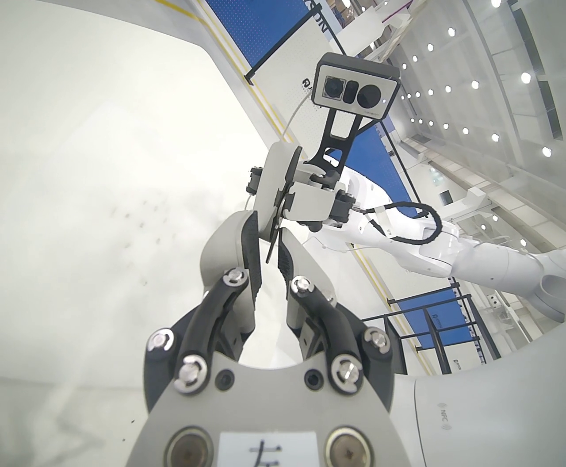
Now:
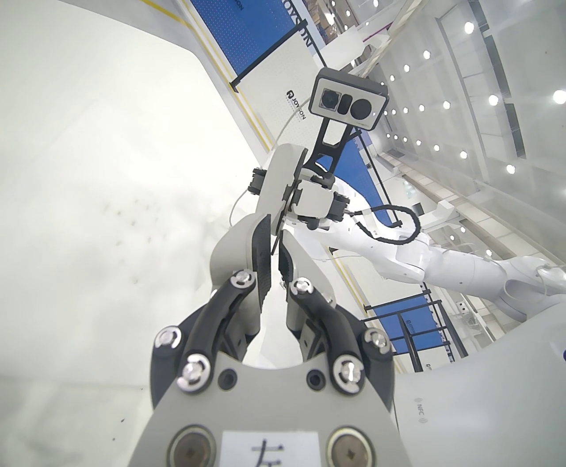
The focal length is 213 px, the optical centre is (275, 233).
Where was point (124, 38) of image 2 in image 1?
[130, 38]
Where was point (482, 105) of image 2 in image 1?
[513, 84]
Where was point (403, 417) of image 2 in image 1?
[424, 423]
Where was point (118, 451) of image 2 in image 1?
[129, 451]
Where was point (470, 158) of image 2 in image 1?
[502, 140]
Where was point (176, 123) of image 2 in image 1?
[185, 121]
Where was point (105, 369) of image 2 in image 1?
[115, 371]
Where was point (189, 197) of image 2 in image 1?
[199, 196]
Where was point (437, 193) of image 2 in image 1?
[467, 180]
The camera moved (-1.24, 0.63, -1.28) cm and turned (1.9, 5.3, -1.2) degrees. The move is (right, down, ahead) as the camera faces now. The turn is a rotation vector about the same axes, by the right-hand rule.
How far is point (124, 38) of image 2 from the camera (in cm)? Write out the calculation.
In image 1: (130, 38)
Lens distortion: too large to triangulate
Depth by eye ≈ 32.1 cm
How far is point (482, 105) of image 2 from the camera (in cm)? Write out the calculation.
In image 1: (513, 84)
Lens distortion: too large to triangulate
Depth by eye ≈ 536.7 cm
